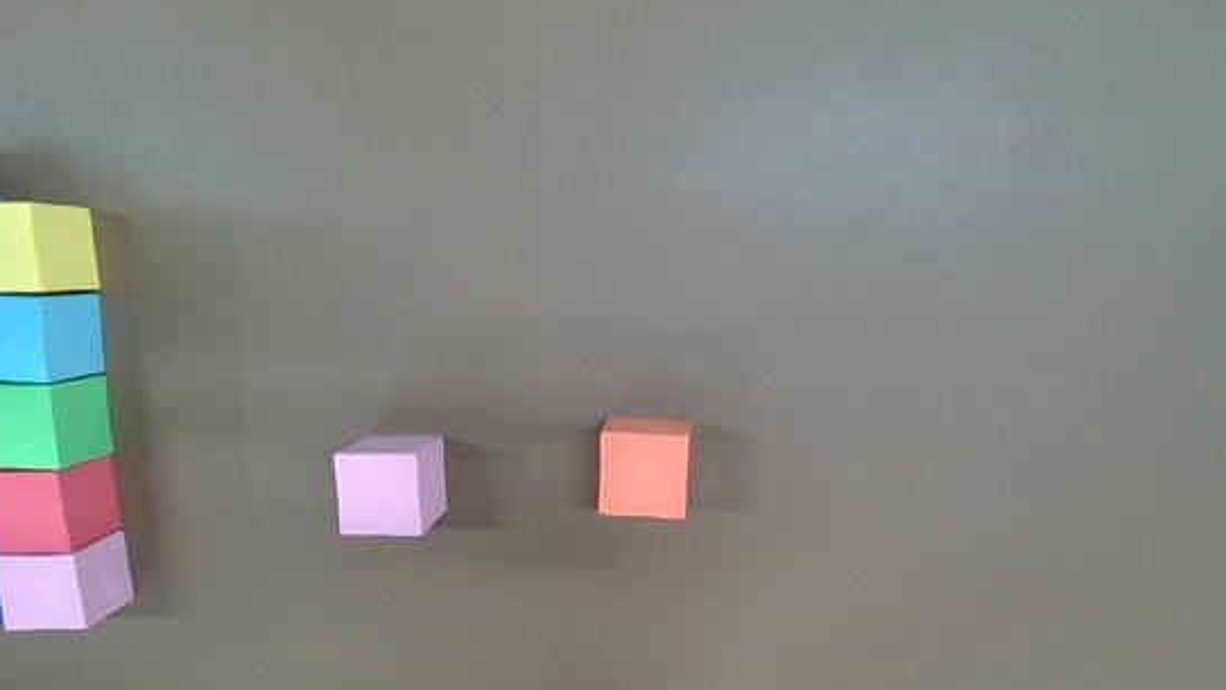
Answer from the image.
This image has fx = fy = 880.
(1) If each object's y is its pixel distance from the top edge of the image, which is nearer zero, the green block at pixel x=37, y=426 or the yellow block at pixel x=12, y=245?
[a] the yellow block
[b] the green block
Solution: a
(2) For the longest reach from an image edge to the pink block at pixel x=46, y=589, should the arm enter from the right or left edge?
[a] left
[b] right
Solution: b
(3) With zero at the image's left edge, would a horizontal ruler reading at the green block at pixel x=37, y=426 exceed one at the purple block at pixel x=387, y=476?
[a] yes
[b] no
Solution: b
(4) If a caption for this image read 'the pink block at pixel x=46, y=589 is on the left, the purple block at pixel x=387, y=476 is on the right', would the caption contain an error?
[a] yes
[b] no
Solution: b
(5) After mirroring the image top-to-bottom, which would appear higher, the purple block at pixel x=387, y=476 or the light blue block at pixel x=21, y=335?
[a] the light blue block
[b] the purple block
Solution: b
